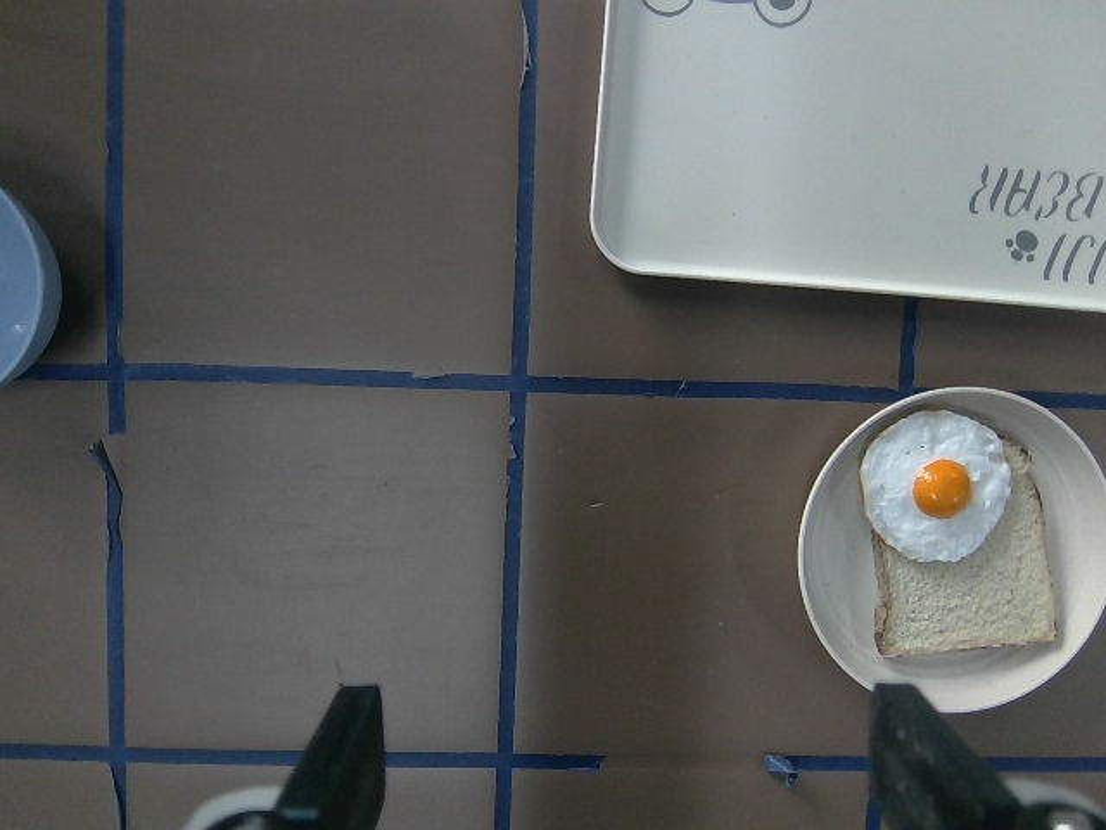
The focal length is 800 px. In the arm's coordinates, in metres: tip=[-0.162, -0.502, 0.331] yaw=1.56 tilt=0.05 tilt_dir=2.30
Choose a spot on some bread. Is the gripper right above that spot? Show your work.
Bread: at (985, 600)
Spot straight below the gripper: (557, 472)
Gap right in the image ~ 0.263 m
Gap up in the image ~ -0.082 m
Image right, in the arm's axes = (cos(yaw), sin(yaw)) = (cos(1.56), sin(1.56)) = (0.011, 1.000)
Image up, in the arm's axes = (-sin(yaw), cos(yaw)) = (-1.000, 0.011)
Move = gap right * image right + gap up * image up = 0.263 * (0.011, 1.000) + (-0.082) * (-1.000, 0.011) = (0.085, 0.262) m
Goal = tip + move = (-0.162, -0.502) + (0.085, 0.262) = (-0.077, -0.240) m
Distance to move = sqrt(0.085**2 + 0.262**2) = 0.275 m
Lined up (within 0.02 m)? 0.275 >= 0.02, so no
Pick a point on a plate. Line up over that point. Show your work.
Plate: at (980, 678)
Spot straight below the gripper: (557, 472)
Gap right in the image ~ 0.263 m
Gap up in the image ~ -0.132 m
Image right, in the arm's axes = (cos(yaw), sin(yaw)) = (cos(1.56), sin(1.56)) = (0.011, 1.000)
Image up, in the arm's axes = (-sin(yaw), cos(yaw)) = (-1.000, 0.011)
Move = gap right * image right + gap up * image up = 0.263 * (0.011, 1.000) + (-0.132) * (-1.000, 0.011) = (0.135, 0.262) m
Goal = tip + move = (-0.162, -0.502) + (0.135, 0.262) = (-0.027, -0.240) m
Distance to move = sqrt(0.135**2 + 0.262**2) = 0.295 m
Already lined up (within 0.02 m)? 0.295 >= 0.02, so no
